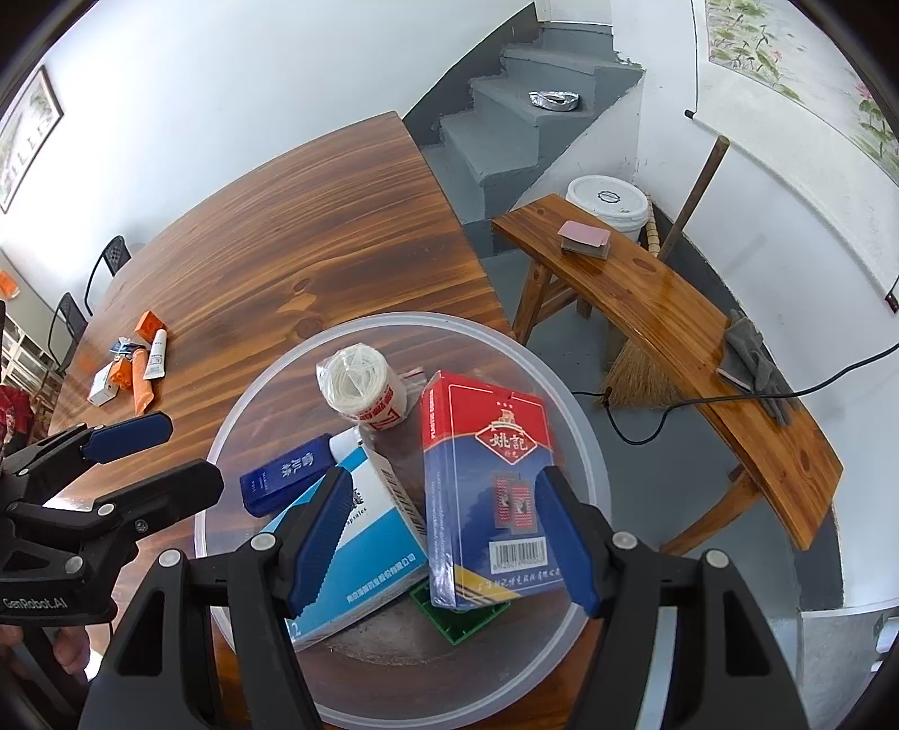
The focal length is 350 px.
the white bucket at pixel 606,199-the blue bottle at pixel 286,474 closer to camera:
the blue bottle
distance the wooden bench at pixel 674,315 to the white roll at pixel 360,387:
61.9 cm
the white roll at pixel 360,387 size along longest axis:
5.5 cm
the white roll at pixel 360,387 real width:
3.6 cm
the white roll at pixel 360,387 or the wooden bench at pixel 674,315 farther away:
the wooden bench
